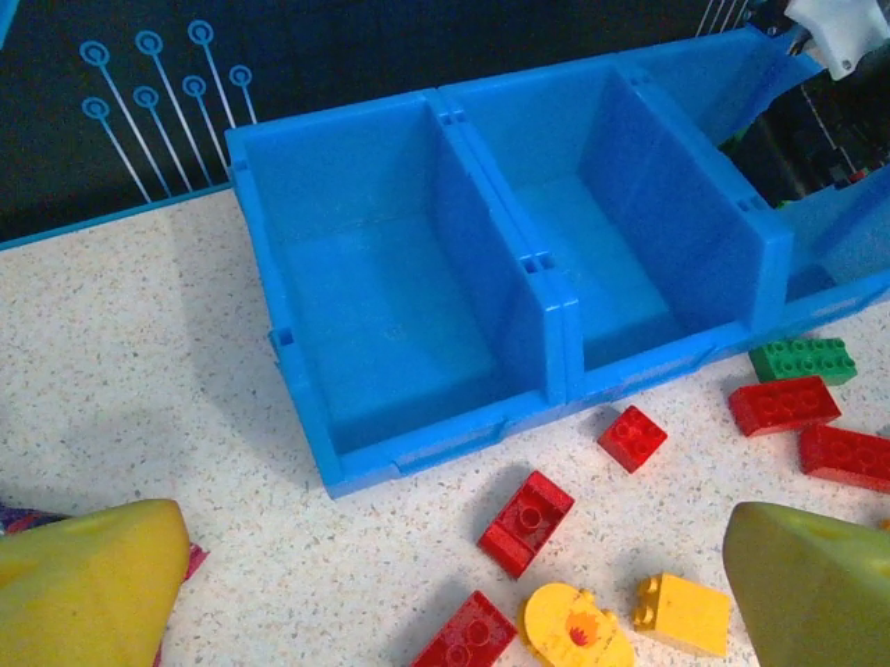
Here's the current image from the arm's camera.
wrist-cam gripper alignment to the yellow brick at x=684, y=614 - right by 12.9 centimeters and down by 20.0 centimeters
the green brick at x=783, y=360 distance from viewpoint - 39.4 centimeters
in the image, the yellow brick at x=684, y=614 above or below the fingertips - below
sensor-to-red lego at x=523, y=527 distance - 32.7 centimeters
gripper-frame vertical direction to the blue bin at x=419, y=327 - down
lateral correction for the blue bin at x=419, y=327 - left
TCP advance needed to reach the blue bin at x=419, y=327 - 30.6 centimeters
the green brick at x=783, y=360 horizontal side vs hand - right
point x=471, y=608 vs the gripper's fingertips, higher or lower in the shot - lower
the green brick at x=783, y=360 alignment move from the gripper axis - right by 24.2 centimeters and down by 12.5 centimeters
